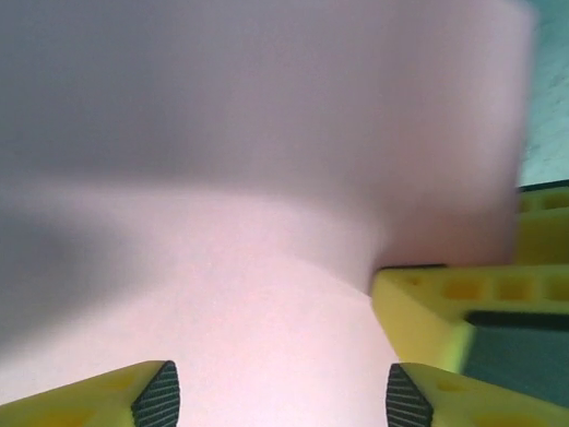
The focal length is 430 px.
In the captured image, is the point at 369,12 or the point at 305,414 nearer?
the point at 369,12

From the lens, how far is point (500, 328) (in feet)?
0.30

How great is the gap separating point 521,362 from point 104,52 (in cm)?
11.2

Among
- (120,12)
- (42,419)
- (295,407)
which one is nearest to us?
(42,419)

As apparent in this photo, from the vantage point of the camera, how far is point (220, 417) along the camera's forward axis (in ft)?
0.47

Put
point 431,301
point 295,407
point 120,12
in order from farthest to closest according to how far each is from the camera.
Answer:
point 295,407 → point 431,301 → point 120,12

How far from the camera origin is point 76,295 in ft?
0.33

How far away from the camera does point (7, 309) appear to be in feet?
0.30

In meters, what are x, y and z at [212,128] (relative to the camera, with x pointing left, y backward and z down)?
(0.018, -0.108, -0.021)

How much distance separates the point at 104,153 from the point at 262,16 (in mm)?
51

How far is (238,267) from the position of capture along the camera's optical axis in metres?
0.13

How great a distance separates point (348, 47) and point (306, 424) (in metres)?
0.15

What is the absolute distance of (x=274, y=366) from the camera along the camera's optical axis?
0.15 meters

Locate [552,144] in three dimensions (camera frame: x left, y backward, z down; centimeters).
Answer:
(-14.3, -23.0, -3.7)

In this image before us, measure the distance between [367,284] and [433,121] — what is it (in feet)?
0.22

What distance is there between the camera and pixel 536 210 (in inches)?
5.39

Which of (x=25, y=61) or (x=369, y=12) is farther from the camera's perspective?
(x=369, y=12)

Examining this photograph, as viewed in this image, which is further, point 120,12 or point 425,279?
point 425,279

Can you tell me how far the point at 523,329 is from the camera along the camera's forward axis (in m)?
0.09

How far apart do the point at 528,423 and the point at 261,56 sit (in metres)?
0.10

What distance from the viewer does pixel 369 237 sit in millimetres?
160

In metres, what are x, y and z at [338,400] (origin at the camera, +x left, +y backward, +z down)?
(-0.024, -0.185, 0.082)

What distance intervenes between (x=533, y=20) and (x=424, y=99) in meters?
0.07
